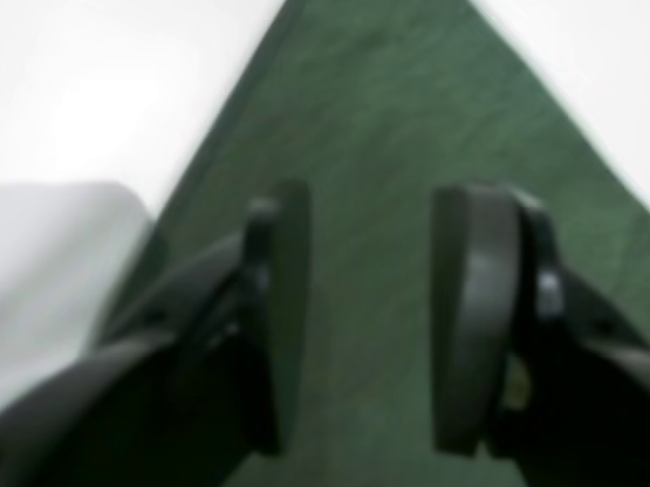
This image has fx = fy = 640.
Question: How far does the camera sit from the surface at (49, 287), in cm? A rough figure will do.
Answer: 17cm.

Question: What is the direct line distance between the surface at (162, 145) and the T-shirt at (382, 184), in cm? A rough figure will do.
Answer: 8cm.

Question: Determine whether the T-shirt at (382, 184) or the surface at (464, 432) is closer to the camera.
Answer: The surface at (464, 432).

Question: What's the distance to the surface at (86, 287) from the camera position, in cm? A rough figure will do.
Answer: 18cm.

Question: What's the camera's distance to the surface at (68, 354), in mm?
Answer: 179mm.

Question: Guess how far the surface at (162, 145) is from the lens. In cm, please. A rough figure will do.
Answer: 19cm.

